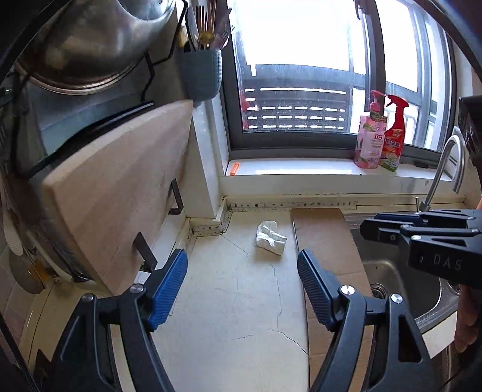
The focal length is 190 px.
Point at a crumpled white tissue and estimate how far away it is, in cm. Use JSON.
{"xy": [270, 238], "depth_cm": 45.8}
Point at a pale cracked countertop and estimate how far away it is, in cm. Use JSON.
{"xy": [241, 317], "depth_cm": 32.9}
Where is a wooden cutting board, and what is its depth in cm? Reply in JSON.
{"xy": [114, 205], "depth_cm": 15.6}
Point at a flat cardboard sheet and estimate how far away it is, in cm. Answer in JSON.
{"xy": [325, 238], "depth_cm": 45.0}
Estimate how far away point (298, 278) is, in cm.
38.4
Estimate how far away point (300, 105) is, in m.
0.544
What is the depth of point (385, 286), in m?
0.482
